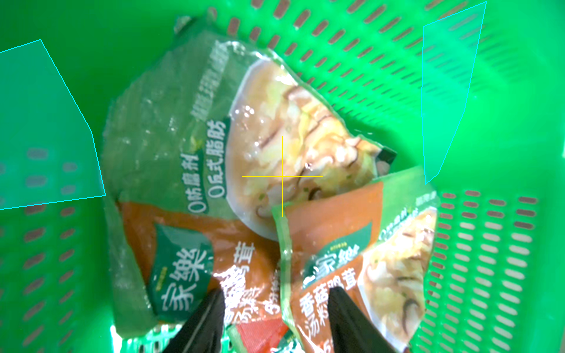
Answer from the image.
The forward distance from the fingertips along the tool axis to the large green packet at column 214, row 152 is 0.9 cm.
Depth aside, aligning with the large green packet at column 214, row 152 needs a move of 2.5 cm left and 6.3 cm up.
